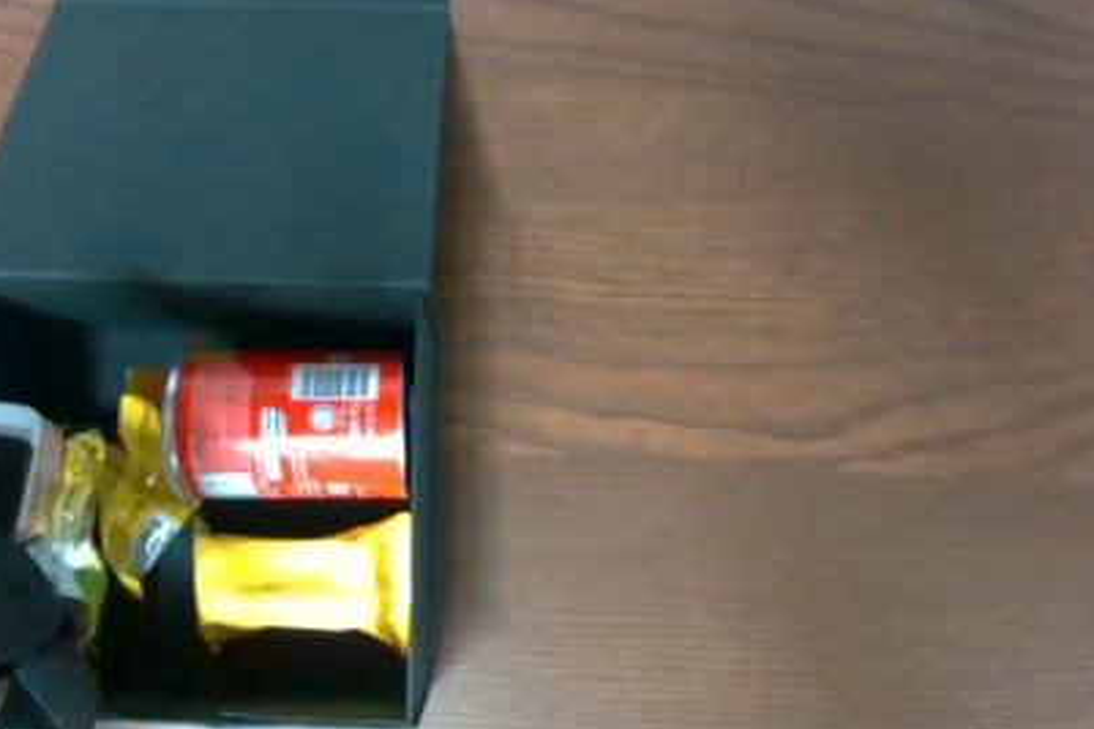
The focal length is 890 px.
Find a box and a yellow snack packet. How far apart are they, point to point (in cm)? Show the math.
Box: at (203, 211), depth ~ 37.8 cm
Yellow snack packet: at (301, 582), depth ~ 40.1 cm
Offset across the image ~ 16.6 cm
Depth offset = 40.1 - 37.8 = 2.3 cm
Distance = sqrt(offset across the image**2 + depth offset**2) = sqrt(16.6**2 + 2.3**2) = 16.8 cm
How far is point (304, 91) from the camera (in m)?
0.417
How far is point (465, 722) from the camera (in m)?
0.436
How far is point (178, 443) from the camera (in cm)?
37.2
